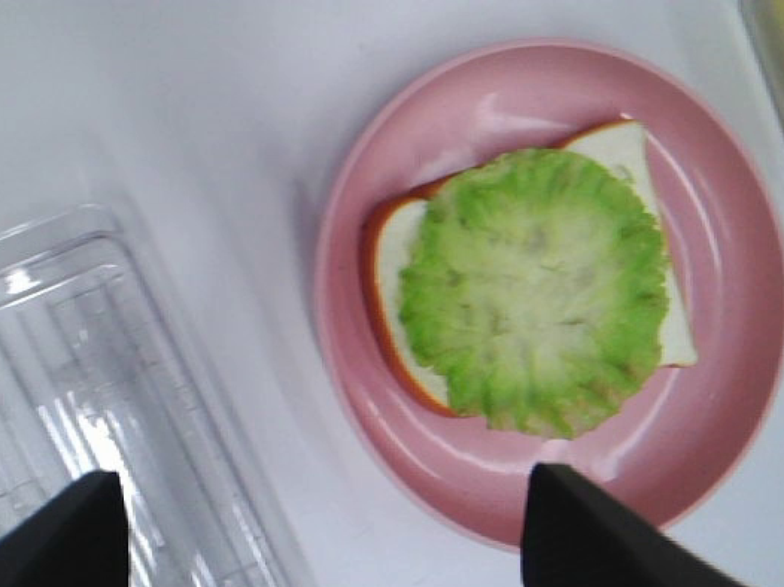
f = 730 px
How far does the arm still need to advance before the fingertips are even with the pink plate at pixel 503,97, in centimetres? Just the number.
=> 22.4
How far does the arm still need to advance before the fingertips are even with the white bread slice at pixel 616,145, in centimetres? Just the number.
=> 21.0
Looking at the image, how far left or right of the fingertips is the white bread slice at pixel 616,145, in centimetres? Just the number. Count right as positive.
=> +12.4
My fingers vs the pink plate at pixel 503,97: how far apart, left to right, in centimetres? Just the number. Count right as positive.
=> +7.9
